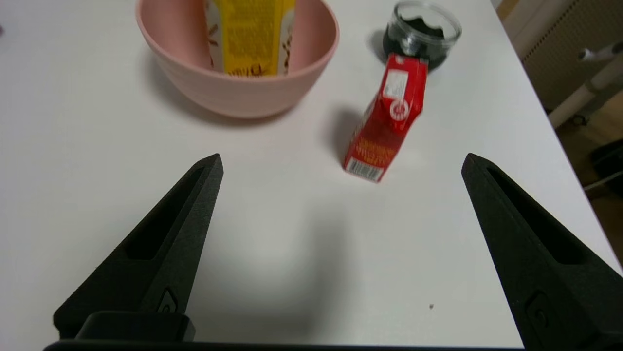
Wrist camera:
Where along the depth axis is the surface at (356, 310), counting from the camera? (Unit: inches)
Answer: 8.3
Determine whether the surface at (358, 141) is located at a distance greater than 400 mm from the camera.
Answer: No
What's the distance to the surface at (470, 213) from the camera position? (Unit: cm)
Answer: 27.2
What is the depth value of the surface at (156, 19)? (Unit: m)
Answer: 0.241
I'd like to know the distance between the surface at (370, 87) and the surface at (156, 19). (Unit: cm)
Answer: 20.6
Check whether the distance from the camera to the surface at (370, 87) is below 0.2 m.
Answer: No
